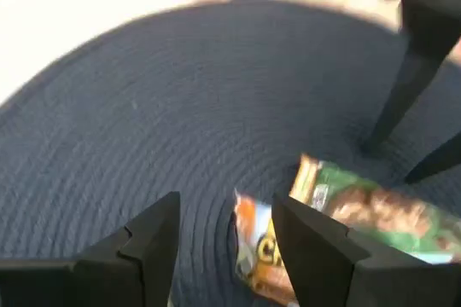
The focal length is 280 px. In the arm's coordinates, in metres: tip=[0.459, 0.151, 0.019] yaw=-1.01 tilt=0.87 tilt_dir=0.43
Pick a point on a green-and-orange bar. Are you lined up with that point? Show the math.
Green-and-orange bar: at (388, 213)
Where the gripper would land, going straight down: (212, 222)
Offset right in the image ≈ 0.083 m
Offset up in the image ≈ 0.004 m
Image right, in the arm's axes = (cos(yaw), sin(yaw)) = (cos(-1.01), sin(-1.01)) = (0.532, -0.847)
Image up, in the arm's axes = (-sin(yaw), cos(yaw)) = (0.847, 0.532)
Move = offset right × image right + offset up × image up = 0.083 × (0.532, -0.847) + 0.004 × (0.847, 0.532) = (0.048, -0.068) m
New position = tip + move = (0.459, 0.151) + (0.048, -0.068) = (0.507, 0.083) m
Distance to move = √(0.048² + (-0.068)²) = 0.083 m
Lined up (within 0.02 m)? 0.083 ≥ 0.02, so no
